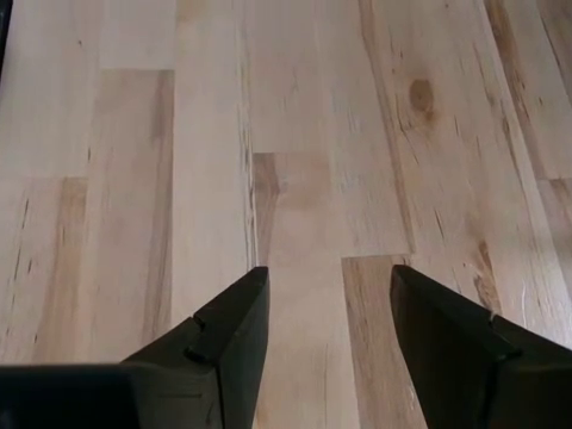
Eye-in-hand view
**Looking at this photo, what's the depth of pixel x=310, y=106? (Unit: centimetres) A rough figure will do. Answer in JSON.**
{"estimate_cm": 24}

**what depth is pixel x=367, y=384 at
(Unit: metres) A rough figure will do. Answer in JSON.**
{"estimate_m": 0.19}

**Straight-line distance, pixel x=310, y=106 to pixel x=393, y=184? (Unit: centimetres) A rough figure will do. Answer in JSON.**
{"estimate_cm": 7}

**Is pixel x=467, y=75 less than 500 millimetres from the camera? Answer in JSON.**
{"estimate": true}

